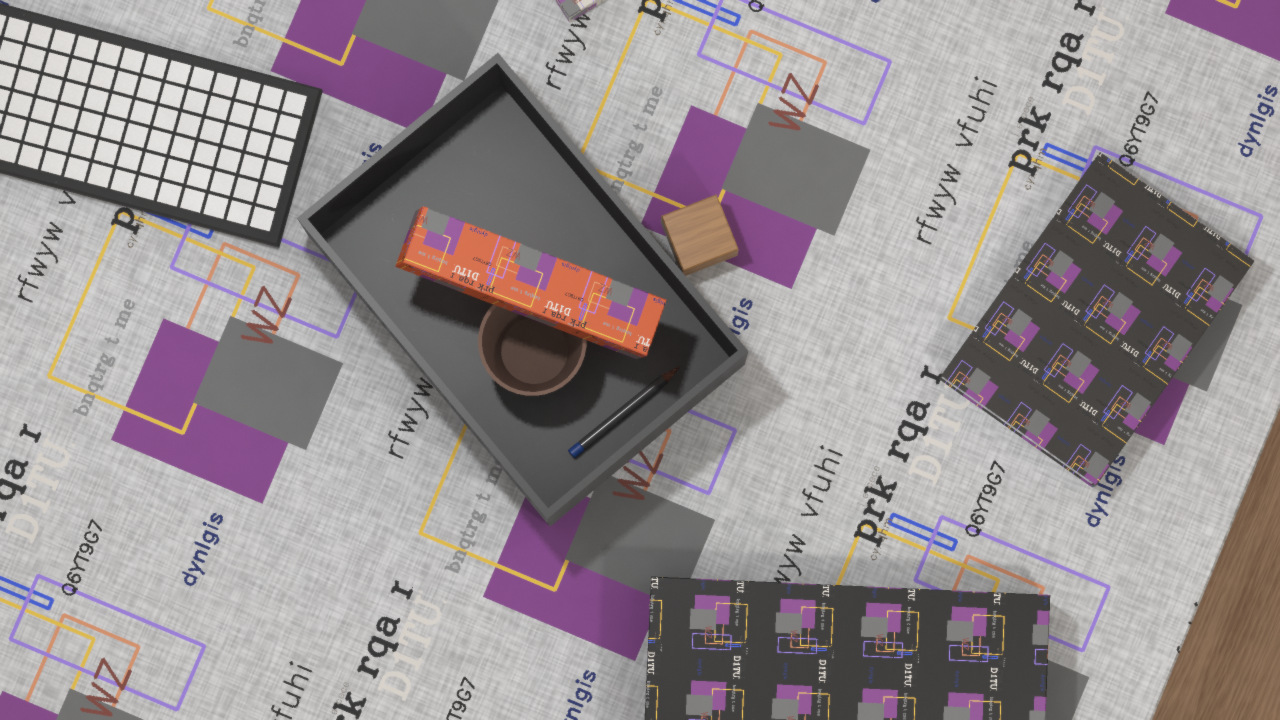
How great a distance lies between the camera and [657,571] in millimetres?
3540

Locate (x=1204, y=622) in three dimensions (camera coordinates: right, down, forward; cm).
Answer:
(56.0, 26.1, 446.5)

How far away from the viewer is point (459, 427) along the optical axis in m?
3.550

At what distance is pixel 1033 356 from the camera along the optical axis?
11.557 feet

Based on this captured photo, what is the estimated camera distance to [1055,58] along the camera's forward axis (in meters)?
3.576

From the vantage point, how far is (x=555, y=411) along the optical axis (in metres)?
3.548

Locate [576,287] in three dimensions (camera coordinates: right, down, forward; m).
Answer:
(-0.048, -0.055, 3.431)

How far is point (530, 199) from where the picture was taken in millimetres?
3562

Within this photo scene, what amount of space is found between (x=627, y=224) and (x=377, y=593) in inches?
13.93

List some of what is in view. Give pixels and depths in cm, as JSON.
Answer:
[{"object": "cup", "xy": [527, 353], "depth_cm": 354.8}, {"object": "pen", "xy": [621, 413], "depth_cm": 353.9}]

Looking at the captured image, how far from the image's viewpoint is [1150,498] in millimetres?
3546

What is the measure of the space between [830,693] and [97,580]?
1.915 feet

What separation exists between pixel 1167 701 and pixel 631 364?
110.2cm

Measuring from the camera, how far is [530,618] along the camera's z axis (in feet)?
11.604

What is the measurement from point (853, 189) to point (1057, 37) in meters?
0.203
